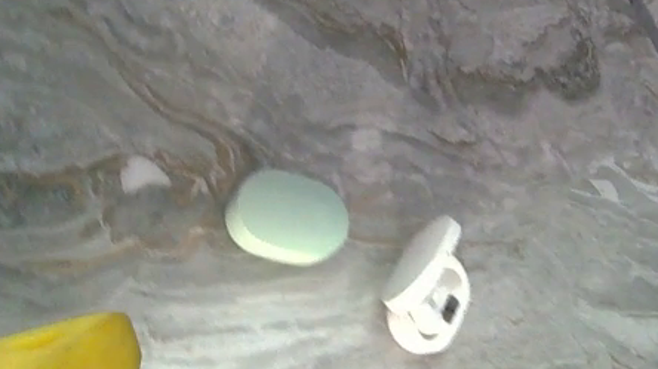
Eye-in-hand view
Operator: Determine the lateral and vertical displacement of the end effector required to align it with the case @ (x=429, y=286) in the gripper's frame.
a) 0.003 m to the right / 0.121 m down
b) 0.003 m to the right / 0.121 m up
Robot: a
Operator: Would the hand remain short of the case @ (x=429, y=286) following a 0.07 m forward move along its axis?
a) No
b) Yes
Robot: b
